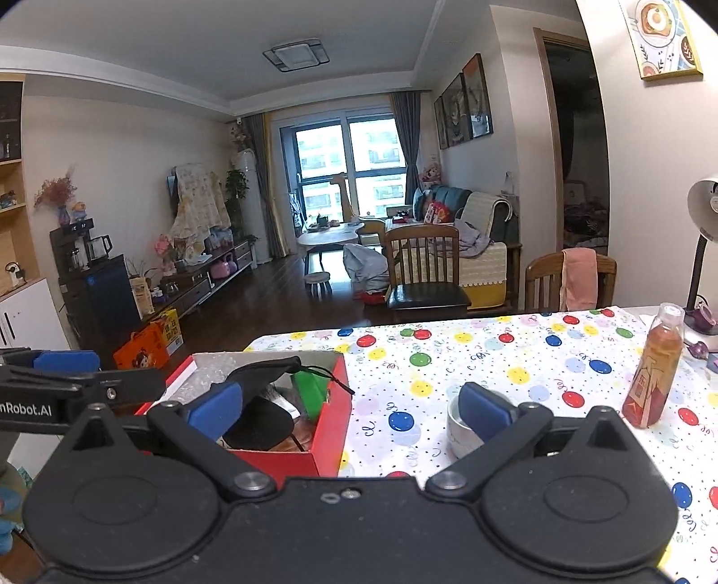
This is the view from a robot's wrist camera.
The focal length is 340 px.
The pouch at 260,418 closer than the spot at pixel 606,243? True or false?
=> True
